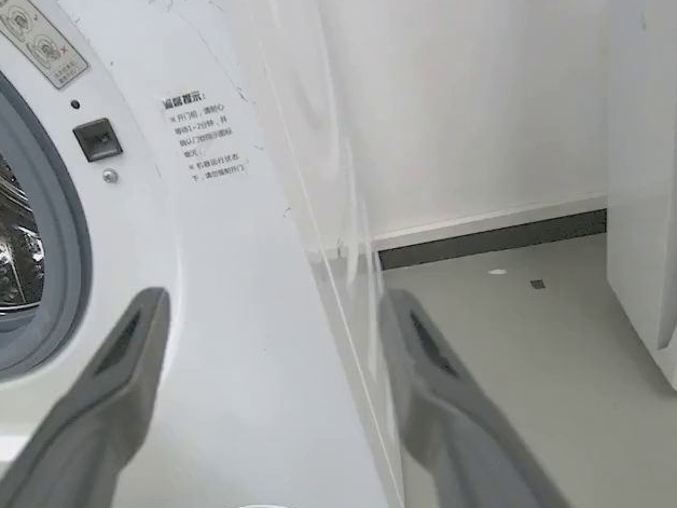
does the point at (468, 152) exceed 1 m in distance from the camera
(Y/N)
N
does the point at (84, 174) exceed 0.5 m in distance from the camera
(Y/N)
N
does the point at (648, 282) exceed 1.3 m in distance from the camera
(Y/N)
N
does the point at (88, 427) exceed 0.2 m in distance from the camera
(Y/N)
N
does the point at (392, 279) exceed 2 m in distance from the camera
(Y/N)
N
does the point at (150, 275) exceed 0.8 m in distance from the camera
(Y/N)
N
